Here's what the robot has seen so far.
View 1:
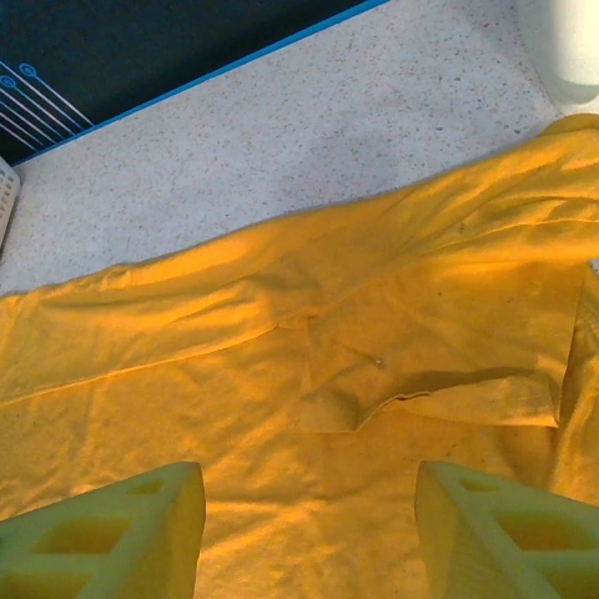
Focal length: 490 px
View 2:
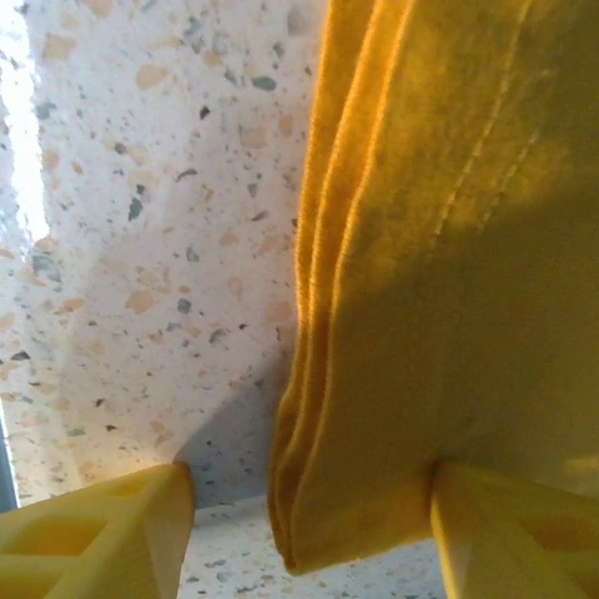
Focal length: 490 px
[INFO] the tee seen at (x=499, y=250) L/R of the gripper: right
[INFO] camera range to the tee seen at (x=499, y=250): 0.071 m
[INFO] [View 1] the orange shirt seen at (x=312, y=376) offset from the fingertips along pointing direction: 0.224 m
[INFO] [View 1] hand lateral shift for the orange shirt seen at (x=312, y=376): right 0.006 m
